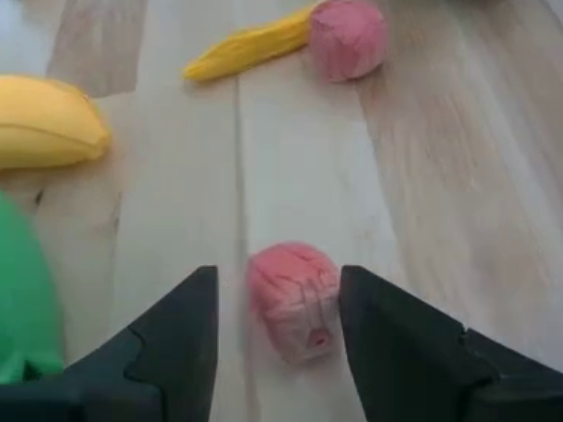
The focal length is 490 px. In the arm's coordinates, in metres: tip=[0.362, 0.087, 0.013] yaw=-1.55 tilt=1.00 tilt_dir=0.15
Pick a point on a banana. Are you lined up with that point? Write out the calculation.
Banana: at (2, 121)
Where the gripper would land if lowered straight down: (287, 302)
Error right in the picture ≈ -0.094 m
Error up in the picture ≈ 0.071 m
Picture right, in the arm's axes = (cos(yaw), sin(yaw)) = (cos(-1.55), sin(-1.55)) = (0.021, -1.000)
Picture up, in the arm's axes = (-sin(yaw), cos(yaw)) = (1.000, 0.021)
Move = error right * picture right + error up * picture up = -0.094 * (0.021, -1.000) + 0.071 * (1.000, 0.021) = (0.069, 0.095) m
New position = tip + move = (0.362, 0.087) + (0.069, 0.095) = (0.431, 0.182) m
Distance to move = sqrt(0.069^2 + 0.095^2) = 0.117 m
Lined up (within 0.02 m)? 0.117 >= 0.02, so no
